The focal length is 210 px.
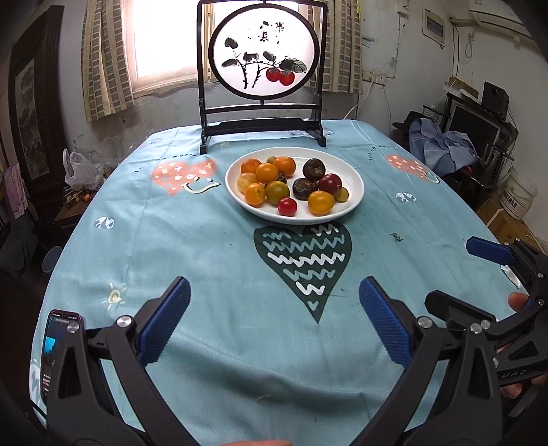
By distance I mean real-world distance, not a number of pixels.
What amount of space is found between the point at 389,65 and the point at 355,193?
1.30 meters

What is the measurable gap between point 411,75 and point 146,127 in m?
1.82

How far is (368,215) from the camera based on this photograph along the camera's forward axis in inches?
13.76

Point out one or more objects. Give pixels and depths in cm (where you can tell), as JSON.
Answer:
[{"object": "phone", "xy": [54, 345]}, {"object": "black stand", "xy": [262, 58], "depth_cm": 45.7}, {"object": "white plate", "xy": [355, 192]}, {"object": "red tomato", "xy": [287, 207], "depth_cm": 31.9}]

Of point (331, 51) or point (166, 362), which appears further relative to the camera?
point (331, 51)

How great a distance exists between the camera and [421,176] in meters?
0.45

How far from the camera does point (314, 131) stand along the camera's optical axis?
2.044 feet

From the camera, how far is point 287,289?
24.6cm

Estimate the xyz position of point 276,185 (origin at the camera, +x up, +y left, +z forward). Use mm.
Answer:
(53, -4, 340)

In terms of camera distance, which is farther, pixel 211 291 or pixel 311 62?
pixel 311 62

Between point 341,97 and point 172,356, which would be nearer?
point 172,356

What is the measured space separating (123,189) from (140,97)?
0.95 metres

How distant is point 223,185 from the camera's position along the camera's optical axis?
16.12 inches

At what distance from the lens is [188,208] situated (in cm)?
35.1

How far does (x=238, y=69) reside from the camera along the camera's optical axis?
478 mm

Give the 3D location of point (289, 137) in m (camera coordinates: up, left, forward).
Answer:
(0.243, -0.048, 0.608)

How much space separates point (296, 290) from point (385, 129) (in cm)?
146.1

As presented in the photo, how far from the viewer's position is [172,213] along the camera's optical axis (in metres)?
0.34
